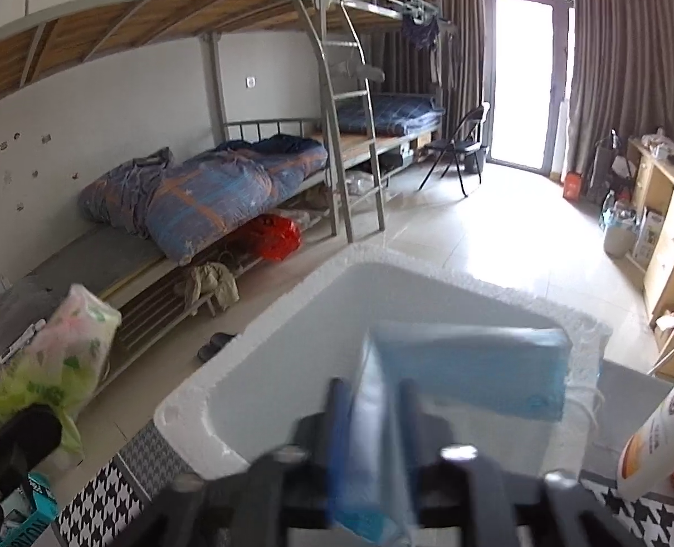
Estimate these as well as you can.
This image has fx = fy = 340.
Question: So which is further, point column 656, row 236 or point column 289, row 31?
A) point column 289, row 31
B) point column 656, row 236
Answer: A

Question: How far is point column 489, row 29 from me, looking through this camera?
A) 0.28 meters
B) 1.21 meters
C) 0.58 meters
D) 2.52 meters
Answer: D

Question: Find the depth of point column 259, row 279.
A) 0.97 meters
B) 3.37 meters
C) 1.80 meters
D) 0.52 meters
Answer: C

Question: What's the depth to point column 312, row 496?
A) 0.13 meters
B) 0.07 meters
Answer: B

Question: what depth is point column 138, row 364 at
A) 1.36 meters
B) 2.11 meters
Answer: A

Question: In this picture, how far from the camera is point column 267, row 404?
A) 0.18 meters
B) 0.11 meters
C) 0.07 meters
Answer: A

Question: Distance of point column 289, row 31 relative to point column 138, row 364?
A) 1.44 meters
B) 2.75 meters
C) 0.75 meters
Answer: B

